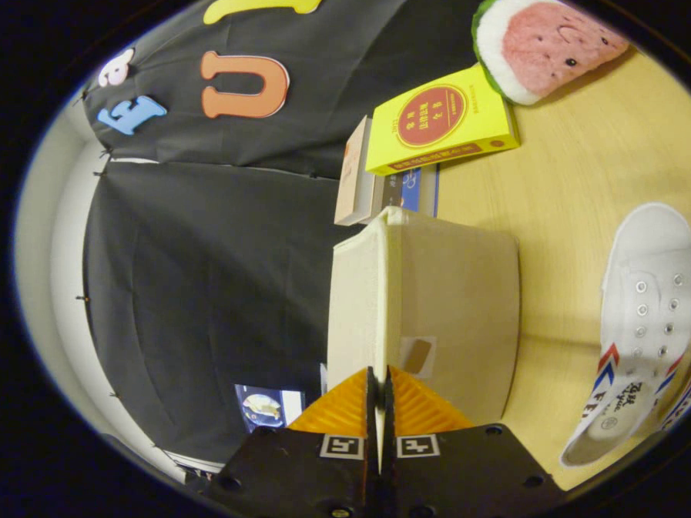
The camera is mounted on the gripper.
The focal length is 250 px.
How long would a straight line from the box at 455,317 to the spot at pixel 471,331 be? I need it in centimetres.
approximately 2.6 centimetres
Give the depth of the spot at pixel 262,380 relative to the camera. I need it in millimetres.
approximately 920 millimetres
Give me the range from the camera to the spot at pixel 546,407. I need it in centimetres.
approximately 14.3 centimetres
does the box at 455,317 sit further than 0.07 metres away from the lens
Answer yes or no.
yes
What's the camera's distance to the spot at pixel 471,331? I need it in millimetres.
approximately 181 millimetres
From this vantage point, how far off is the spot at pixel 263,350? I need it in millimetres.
approximately 930 millimetres
